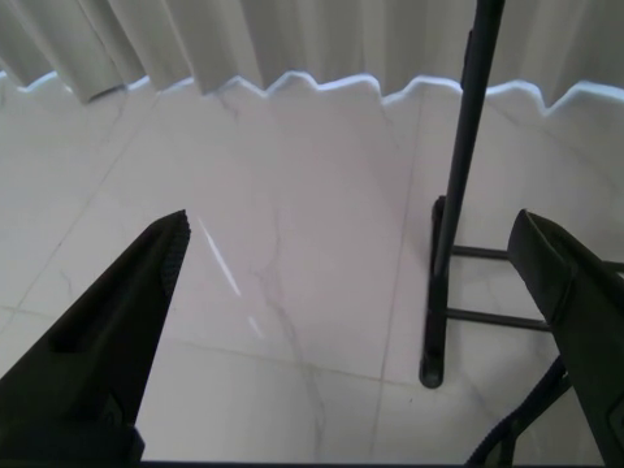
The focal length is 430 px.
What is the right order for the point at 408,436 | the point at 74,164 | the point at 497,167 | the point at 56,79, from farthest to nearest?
1. the point at 56,79
2. the point at 74,164
3. the point at 497,167
4. the point at 408,436

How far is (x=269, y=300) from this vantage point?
0.837 m

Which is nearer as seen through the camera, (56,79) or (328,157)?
(328,157)

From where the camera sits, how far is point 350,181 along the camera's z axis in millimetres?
992

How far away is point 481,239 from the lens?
86.0cm

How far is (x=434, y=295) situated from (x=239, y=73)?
856 millimetres

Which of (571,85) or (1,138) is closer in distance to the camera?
(571,85)

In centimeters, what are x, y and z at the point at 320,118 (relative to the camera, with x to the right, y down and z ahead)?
(2.4, -30.8, 112.8)

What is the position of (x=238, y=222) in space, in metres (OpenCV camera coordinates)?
(-0.166, -0.025, 0.961)

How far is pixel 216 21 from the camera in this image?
1.096 m

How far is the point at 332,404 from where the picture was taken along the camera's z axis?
0.709 metres

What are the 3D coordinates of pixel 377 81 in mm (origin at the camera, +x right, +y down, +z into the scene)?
(181, -419, 1151)

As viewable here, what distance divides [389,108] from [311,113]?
0.209 meters

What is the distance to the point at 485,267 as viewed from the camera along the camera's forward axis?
0.822m

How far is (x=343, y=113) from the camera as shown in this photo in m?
1.127

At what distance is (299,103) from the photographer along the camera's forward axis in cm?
117.2

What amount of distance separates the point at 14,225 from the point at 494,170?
1.172 m

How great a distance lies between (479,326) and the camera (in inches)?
29.72

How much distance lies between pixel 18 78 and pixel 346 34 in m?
1.089

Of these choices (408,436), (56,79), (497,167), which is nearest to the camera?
(408,436)

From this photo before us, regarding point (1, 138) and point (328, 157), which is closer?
point (328, 157)

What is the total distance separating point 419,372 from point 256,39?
0.898 meters

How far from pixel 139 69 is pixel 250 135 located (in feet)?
1.489
